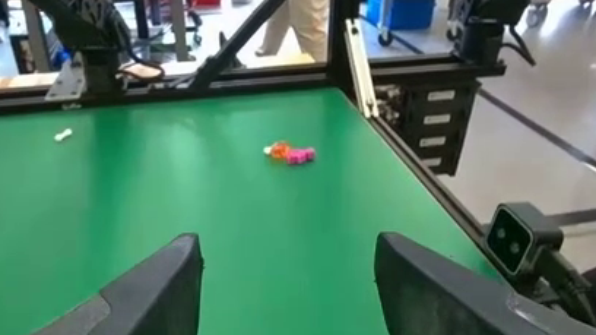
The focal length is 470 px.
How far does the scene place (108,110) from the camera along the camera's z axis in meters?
0.666

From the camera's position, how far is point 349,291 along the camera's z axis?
0.375 m

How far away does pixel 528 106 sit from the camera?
9.852 ft

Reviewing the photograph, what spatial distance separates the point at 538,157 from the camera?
245.1cm

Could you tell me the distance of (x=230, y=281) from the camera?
0.376 metres

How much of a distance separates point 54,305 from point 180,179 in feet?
0.665

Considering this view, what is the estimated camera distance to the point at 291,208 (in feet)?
1.549

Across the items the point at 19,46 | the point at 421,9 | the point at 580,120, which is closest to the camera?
the point at 19,46

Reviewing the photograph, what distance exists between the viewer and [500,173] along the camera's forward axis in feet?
7.481

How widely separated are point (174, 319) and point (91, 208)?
41.8 cm

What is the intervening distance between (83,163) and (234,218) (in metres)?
0.213

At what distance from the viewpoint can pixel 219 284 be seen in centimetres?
37.1

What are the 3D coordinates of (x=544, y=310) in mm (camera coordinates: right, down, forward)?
(36, 21, 73)

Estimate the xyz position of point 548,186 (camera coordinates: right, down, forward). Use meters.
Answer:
(1.089, 0.085, 2.202)

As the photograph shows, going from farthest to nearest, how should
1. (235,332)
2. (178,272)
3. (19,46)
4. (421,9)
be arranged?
(421,9)
(19,46)
(235,332)
(178,272)

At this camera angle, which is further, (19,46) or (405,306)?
(19,46)

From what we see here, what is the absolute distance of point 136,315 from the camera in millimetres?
65

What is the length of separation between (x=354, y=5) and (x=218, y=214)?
40.2 centimetres

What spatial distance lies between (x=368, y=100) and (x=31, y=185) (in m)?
0.449

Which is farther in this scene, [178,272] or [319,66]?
[319,66]

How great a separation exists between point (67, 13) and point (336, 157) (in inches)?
14.81

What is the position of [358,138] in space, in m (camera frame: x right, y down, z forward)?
(0.074, -0.037, 0.613)

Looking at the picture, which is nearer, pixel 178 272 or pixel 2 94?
pixel 178 272
